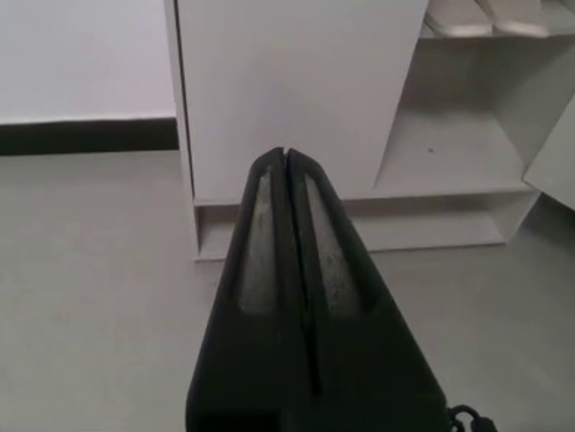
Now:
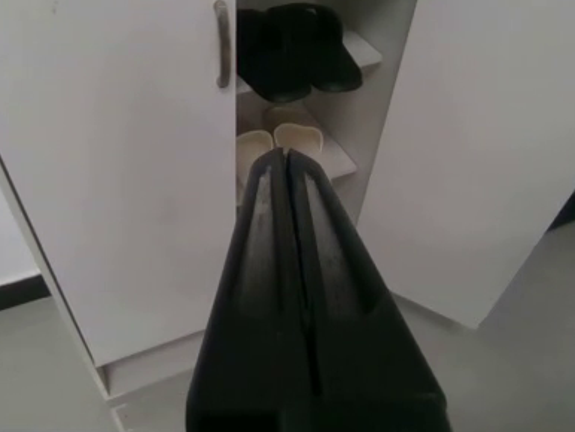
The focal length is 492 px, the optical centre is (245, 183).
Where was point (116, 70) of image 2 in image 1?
out of view
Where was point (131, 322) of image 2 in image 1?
[253, 143]
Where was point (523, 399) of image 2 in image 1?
out of view
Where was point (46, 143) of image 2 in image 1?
out of view
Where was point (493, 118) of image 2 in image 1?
out of view
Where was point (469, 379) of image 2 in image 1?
out of view
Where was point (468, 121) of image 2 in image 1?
out of view
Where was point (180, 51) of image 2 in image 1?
out of view
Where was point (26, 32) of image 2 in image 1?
out of view
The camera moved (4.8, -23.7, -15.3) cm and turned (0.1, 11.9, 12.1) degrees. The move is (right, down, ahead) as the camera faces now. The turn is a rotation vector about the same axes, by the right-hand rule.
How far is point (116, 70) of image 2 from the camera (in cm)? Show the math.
In image 1: out of view, so can't triangulate
Estimated depth ≈ 43.8 cm
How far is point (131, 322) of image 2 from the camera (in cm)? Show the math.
In image 1: (253, 143)
Lens distortion: small
With the camera's turn undone = (253, 143) rotated by (-0.1, -11.9, -12.1) degrees = (142, 153)
Shift in y = 153 - 322 = -169 px
Pixels from centre = 153 - 183 = -30 px
Depth = (focal length × move down - pixels from centre × move ahead) / shift = (492 × (-23.7) - (-30) × (-15.3)) / (-169) = (-11660.4 - 459) / (-169) = -12119.4 / (-169) = 71.7 cm
